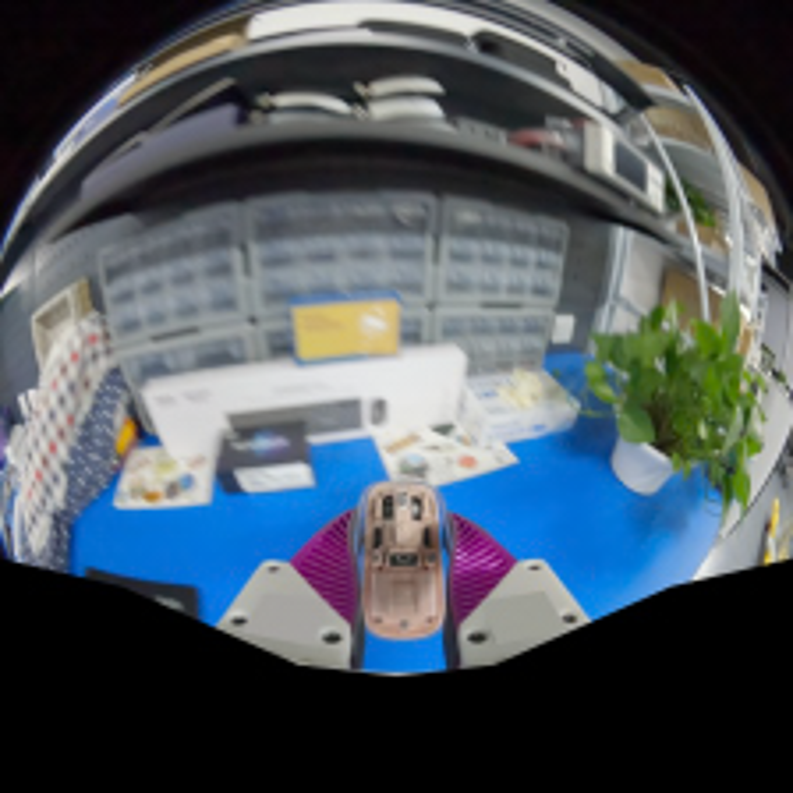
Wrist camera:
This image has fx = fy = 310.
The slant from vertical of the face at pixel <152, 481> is 89°.
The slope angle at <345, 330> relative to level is 89°.
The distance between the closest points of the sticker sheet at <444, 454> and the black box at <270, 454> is 111 millimetres.
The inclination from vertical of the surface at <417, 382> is 1°.
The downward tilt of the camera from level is 33°.
